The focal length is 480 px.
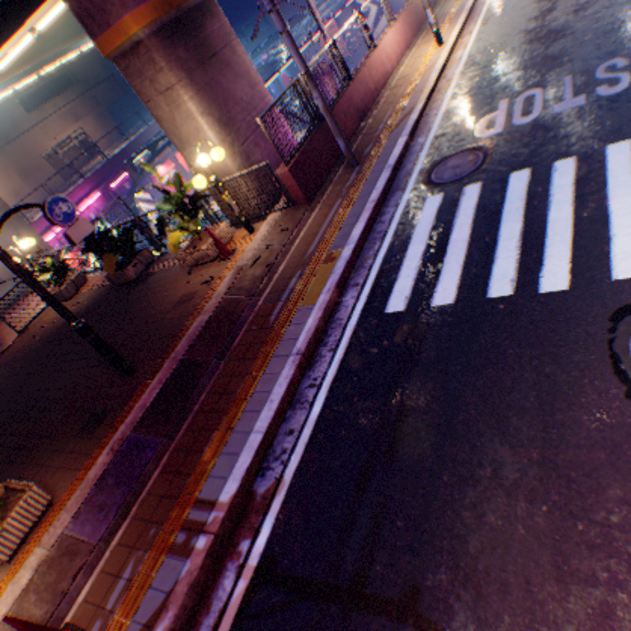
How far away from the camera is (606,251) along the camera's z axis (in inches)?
234

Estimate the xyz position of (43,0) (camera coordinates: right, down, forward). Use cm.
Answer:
(-640, -738, 1147)

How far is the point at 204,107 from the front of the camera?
11359 millimetres

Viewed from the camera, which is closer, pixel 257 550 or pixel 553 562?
pixel 553 562

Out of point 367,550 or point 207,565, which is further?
point 207,565

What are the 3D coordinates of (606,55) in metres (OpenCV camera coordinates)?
(5.93, -5.30, 9.80)

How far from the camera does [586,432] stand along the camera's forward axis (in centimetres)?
445

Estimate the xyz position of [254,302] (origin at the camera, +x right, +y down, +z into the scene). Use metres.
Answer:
(-1.17, -0.24, 9.28)

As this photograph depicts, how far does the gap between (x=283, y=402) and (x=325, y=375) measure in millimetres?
724

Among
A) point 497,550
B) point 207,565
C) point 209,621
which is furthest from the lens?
point 207,565

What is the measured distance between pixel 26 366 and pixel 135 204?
1892cm

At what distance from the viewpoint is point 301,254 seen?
9830 millimetres

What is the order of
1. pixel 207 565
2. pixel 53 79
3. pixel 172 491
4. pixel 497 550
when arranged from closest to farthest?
pixel 497 550 → pixel 207 565 → pixel 172 491 → pixel 53 79

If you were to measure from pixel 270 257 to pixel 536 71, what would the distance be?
742cm

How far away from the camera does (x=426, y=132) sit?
460 inches

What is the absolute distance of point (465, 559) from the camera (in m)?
4.19

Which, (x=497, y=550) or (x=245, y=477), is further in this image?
(x=245, y=477)

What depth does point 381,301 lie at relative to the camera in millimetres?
7617

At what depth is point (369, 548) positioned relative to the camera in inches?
186

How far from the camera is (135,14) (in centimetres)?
1010

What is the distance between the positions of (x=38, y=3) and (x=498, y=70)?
1130 cm

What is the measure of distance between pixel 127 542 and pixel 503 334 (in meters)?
5.44

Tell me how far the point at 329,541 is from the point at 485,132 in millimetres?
8682
